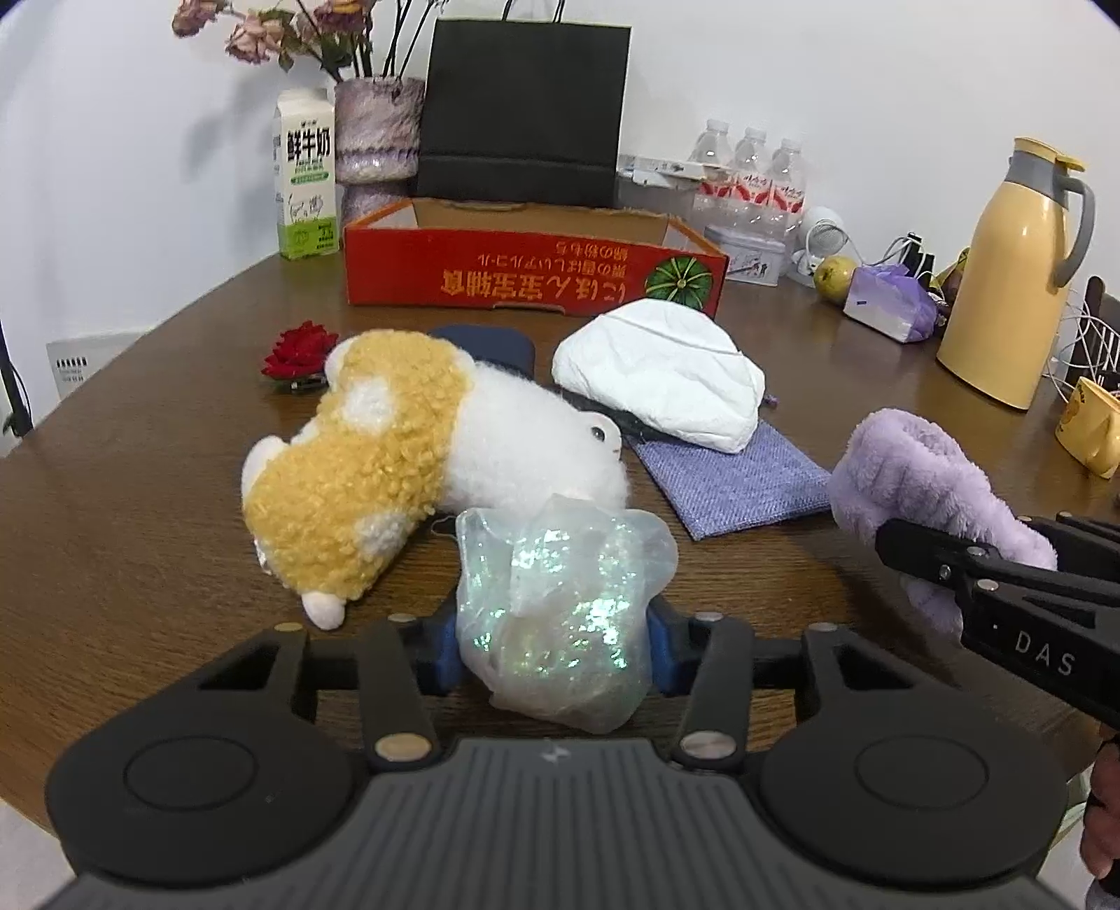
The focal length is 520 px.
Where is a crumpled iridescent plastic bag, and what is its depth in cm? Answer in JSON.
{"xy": [554, 596], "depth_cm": 11.3}
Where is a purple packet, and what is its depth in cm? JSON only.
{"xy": [890, 309], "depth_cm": 52.8}
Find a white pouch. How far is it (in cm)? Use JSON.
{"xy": [659, 379], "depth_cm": 26.8}
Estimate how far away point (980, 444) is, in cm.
33.3
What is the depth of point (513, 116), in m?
0.54
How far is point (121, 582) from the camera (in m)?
0.15
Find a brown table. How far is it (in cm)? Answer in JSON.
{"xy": [141, 533], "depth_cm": 17.9}
